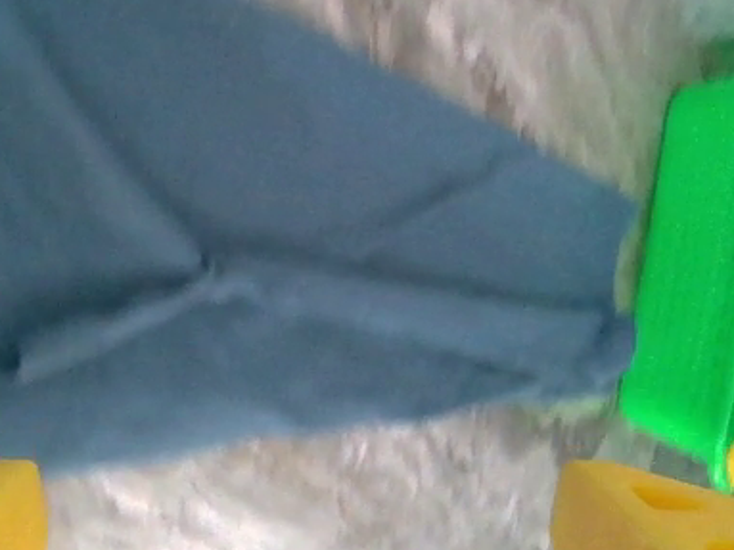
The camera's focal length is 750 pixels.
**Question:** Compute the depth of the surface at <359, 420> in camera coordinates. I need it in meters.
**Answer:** 0.413 m

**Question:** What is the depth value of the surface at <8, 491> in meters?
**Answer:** 0.081 m

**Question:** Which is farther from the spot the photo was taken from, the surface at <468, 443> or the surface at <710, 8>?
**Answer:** The surface at <710, 8>

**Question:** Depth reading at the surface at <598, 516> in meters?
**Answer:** 0.086 m

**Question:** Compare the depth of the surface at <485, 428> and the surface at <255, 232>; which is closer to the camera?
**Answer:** The surface at <255, 232>

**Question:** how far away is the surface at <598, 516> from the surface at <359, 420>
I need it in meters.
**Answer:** 0.333 m

